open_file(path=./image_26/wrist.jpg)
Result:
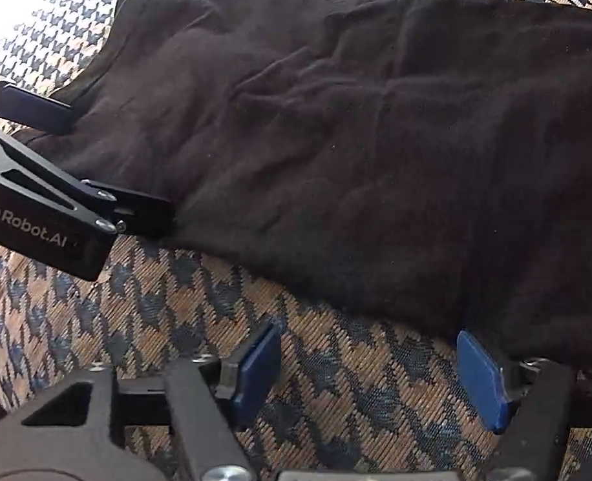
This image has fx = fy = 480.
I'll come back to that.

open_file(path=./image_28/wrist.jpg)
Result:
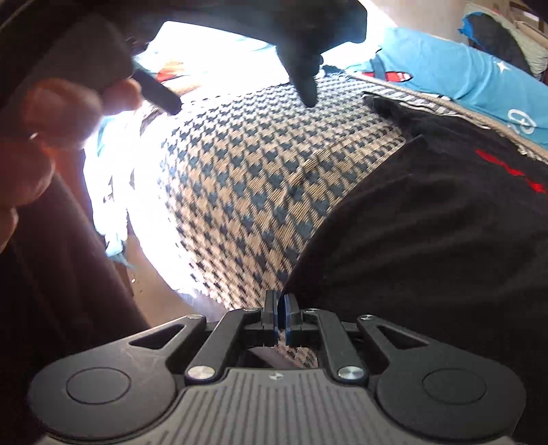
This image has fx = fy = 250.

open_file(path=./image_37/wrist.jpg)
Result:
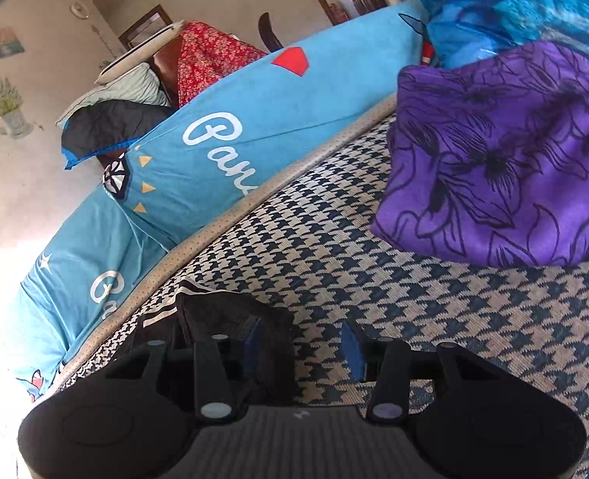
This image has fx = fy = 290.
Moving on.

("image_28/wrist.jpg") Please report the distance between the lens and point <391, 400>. 1.7 inches
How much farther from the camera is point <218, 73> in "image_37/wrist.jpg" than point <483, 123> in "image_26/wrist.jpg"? 33.2 inches
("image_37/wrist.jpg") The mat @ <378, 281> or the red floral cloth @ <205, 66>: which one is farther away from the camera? the red floral cloth
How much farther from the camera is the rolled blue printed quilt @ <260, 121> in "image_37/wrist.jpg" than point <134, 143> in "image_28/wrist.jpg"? 4.5 inches
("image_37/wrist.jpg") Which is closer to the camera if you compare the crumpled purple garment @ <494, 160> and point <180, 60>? the crumpled purple garment @ <494, 160>
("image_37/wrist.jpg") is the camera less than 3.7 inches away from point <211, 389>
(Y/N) Y
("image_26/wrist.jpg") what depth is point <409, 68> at 8.8 inches
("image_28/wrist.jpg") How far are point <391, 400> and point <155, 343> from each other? 2.7 inches
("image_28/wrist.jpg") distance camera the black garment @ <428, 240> 5.8 inches
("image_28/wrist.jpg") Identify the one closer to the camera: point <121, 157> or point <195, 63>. point <121, 157>
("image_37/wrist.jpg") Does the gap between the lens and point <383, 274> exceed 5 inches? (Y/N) Y
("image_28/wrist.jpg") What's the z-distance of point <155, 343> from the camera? 2.7 inches
